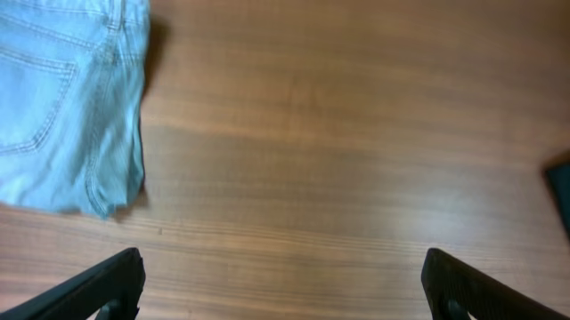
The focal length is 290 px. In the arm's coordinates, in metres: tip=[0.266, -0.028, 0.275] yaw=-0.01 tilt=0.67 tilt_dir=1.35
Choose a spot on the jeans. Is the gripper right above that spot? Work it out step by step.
Jeans: at (74, 43)
Going straight down, the gripper lands at: (246, 229)
Offset right in the picture: about -0.209 m
Offset up in the picture: about 0.210 m
Picture right, in the arm's axes = (cos(yaw), sin(yaw)) = (cos(-0.01), sin(-0.01)) = (1.000, -0.010)
Picture up, in the arm's axes = (-sin(yaw), cos(yaw)) = (0.010, 1.000)
Move = offset right * picture right + offset up * picture up = -0.209 * (1.000, -0.010) + 0.210 * (0.010, 1.000) = (-0.207, 0.212) m
New position = tip + move = (0.266, -0.028) + (-0.207, 0.212) = (0.059, 0.184) m
Length of the move = sqrt((-0.207)^2 + 0.212^2) = 0.296 m
Lined up (within 0.02 m)? 0.296 >= 0.02, so no
